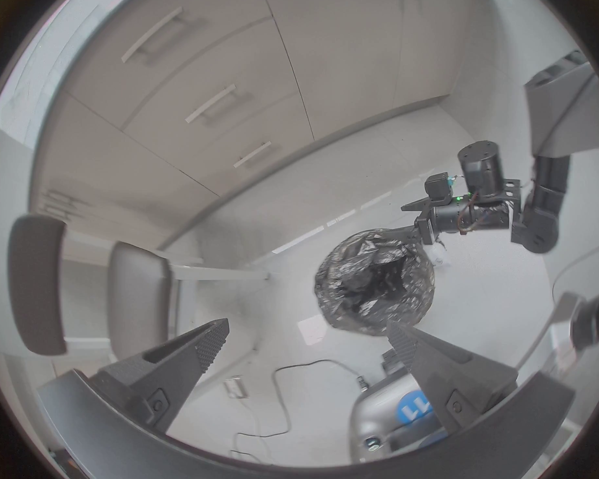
How much is the distance from the point at x=282, y=207 to the point at x=257, y=204 (millimeters)?
~131 millimetres
What is the distance between the camera and the point at x=282, y=207 (millimeters)?
~705 millimetres
Is the point at x=257, y=204 more than 1500 millimetres from where the picture was taken?
no
What distance separates the point at x=274, y=265 from the camera (millimeters)?
~661 millimetres
How far does the camera sit from the point at x=399, y=185 (millimeters)?
~586 millimetres
Compare the point at x=418, y=160 with the point at x=455, y=265: which one is closer to the camera?
the point at x=455, y=265
